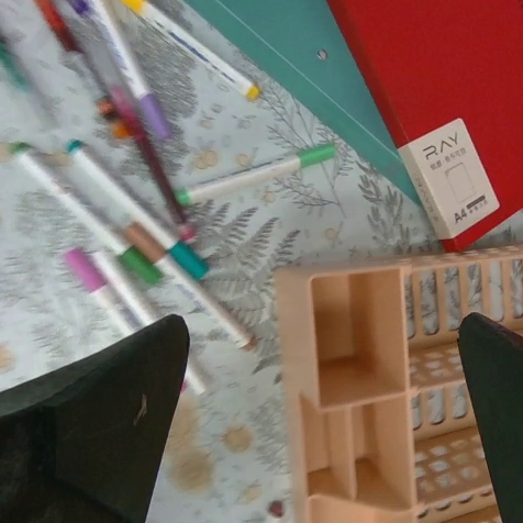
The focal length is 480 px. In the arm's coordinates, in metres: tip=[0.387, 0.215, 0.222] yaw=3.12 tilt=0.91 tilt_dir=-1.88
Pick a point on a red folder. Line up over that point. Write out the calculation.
Red folder: at (470, 62)
Where the gripper would land: (228, 285)
Error right in the image ≈ 0.194 m
Error up in the image ≈ 0.179 m
Image right, in the arm's axes = (cos(yaw), sin(yaw)) = (cos(3.12), sin(3.12)) = (-1.000, 0.022)
Image up, in the arm's axes = (-sin(yaw), cos(yaw)) = (-0.022, -1.000)
Move = error right × image right + error up × image up = 0.194 × (-1.000, 0.022) + 0.179 × (-0.022, -1.000) = (-0.198, -0.175) m
Target = tip + move = (0.387, 0.215) + (-0.198, -0.175) = (0.189, 0.040) m
Distance to move = √((-0.198)² + (-0.175)²) = 0.264 m
Already lined up (within 0.02 m)? 0.264 ≥ 0.02, so no
